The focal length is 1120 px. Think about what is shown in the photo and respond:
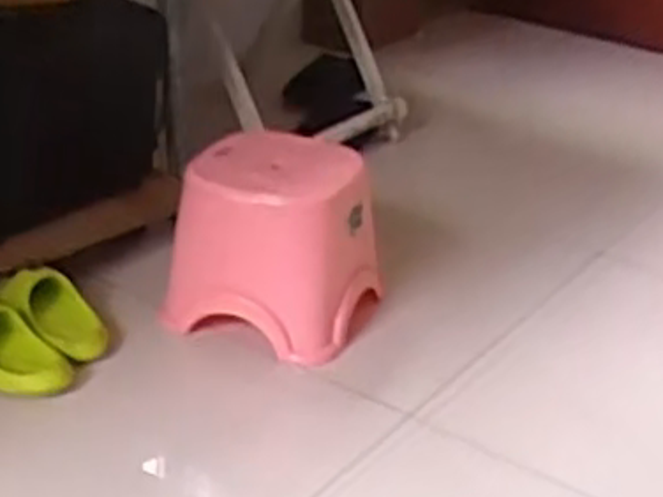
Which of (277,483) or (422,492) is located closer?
(422,492)

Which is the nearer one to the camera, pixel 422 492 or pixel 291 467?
pixel 422 492

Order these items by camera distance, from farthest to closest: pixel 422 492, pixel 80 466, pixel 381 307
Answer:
pixel 381 307 > pixel 80 466 > pixel 422 492

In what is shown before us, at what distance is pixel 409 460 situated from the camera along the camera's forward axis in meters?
1.318

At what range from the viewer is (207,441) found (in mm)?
1542

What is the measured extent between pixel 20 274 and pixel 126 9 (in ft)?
1.351

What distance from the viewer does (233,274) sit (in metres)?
1.486

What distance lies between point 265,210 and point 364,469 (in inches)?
13.80

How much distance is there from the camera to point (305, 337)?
1.566 m

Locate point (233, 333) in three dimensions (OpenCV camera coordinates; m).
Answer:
(-0.132, 0.116, 1.522)

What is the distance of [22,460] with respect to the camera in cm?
138.9

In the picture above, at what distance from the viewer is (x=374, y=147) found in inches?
84.03

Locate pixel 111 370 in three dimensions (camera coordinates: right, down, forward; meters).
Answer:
(-0.286, 0.160, 1.473)

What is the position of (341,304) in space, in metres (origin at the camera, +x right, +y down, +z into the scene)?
(0.014, 0.080, 1.601)

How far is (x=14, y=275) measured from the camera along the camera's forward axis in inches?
58.07

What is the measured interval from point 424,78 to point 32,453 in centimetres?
123.1

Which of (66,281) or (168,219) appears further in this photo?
(168,219)

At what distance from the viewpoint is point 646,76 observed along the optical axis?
7.777ft

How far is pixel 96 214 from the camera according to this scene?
161.6cm

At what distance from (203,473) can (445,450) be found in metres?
0.387

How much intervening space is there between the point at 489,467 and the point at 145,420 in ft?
1.563

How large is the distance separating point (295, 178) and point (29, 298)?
0.383 metres

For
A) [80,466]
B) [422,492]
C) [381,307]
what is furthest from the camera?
[381,307]
